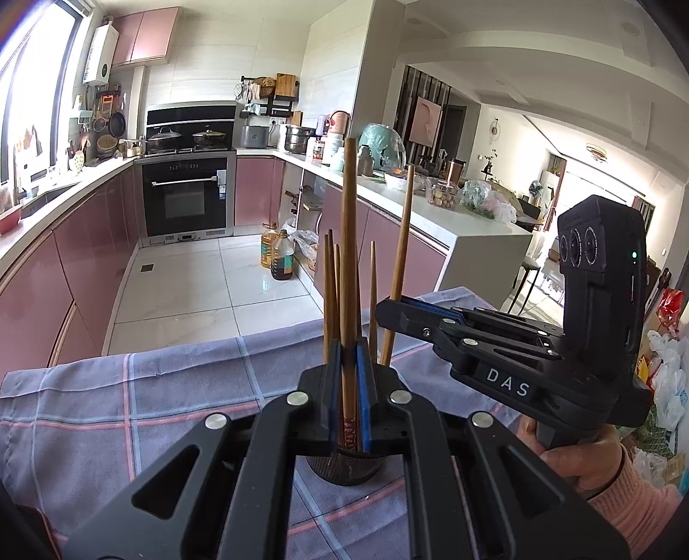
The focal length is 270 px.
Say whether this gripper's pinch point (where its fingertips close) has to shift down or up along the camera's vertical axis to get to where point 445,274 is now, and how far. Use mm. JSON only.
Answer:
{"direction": "up", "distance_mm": 48}

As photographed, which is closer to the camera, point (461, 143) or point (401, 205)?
point (401, 205)

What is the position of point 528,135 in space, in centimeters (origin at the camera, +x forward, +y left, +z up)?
(420.0, -404.8, 319.3)

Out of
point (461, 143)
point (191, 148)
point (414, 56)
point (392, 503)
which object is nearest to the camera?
point (392, 503)

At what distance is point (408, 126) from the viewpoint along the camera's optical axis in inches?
123.59

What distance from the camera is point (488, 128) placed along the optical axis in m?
3.691

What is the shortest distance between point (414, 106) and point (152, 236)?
3505 millimetres

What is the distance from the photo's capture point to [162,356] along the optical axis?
10.47 inches

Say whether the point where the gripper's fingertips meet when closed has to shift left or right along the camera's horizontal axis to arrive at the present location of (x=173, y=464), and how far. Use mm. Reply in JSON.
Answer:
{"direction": "left", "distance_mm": 45}

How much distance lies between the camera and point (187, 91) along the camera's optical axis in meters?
1.710

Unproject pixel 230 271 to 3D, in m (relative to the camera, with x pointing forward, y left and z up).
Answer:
(1.798, 0.842, 0.055)

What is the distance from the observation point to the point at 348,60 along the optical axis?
1.442 m

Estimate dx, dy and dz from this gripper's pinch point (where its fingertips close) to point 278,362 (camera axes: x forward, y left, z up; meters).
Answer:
(0.186, 0.085, -0.071)

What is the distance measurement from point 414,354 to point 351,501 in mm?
230

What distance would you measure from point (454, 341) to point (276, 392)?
0.235m

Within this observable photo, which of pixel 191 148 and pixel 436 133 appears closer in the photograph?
pixel 191 148

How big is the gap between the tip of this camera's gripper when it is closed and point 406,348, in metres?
0.271

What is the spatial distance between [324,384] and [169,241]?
244.8 centimetres

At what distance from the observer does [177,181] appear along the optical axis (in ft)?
5.676

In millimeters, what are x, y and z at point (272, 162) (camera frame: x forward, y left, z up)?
(2066, 638, 999)

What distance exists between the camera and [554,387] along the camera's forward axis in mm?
74

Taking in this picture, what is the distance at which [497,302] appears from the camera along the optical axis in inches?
40.77

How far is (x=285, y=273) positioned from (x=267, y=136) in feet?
4.253

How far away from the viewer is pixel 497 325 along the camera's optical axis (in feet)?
0.503

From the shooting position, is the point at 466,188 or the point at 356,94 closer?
the point at 466,188

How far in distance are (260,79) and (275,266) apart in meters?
1.927

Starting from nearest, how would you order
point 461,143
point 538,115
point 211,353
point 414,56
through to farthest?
point 211,353, point 414,56, point 538,115, point 461,143
